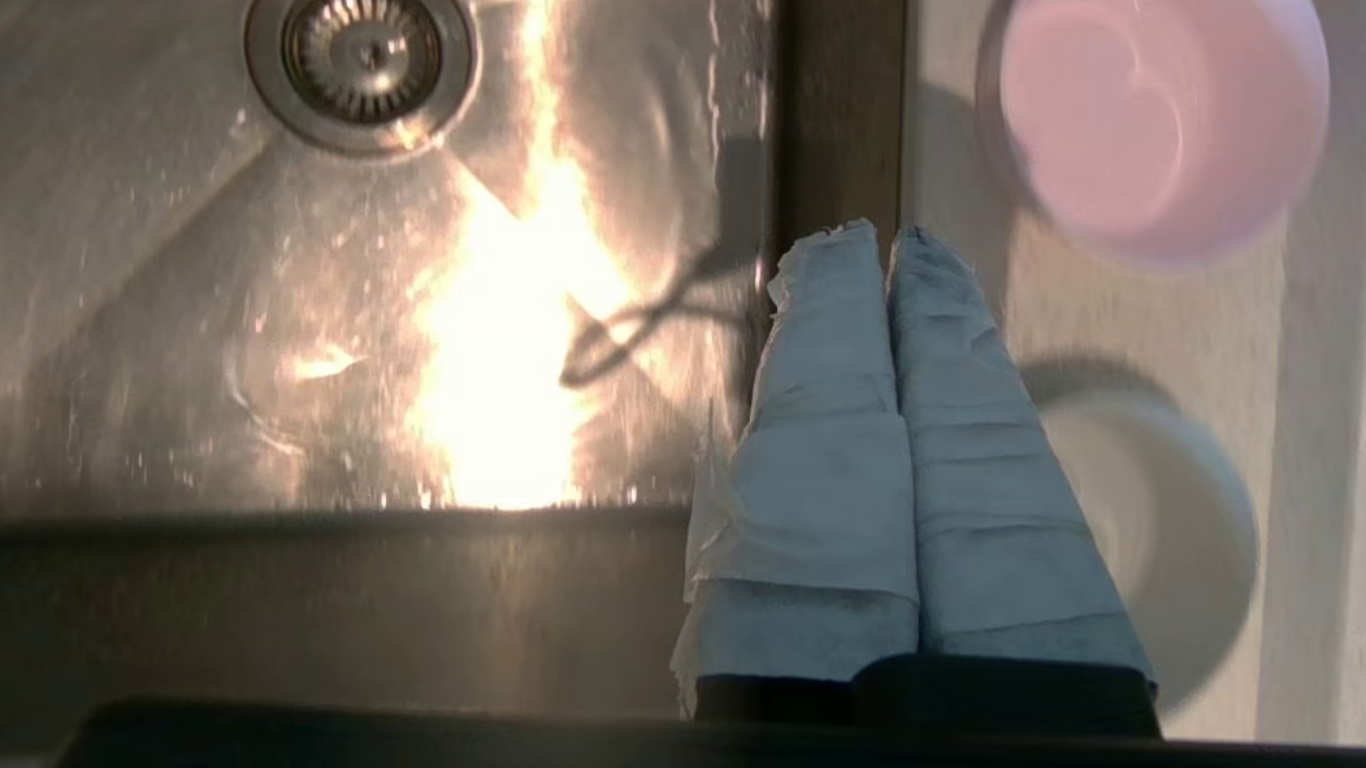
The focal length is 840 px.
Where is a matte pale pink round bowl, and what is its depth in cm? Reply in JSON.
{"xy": [1166, 77], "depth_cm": 31.8}
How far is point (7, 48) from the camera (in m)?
0.447
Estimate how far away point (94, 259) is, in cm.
46.1
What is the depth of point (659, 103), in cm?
52.1
